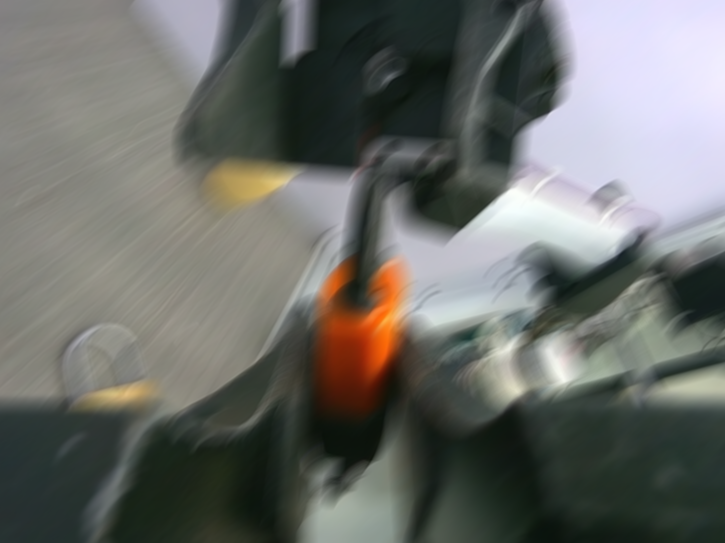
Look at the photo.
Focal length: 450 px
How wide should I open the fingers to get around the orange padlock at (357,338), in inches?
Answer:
Close to 0.8 inches.
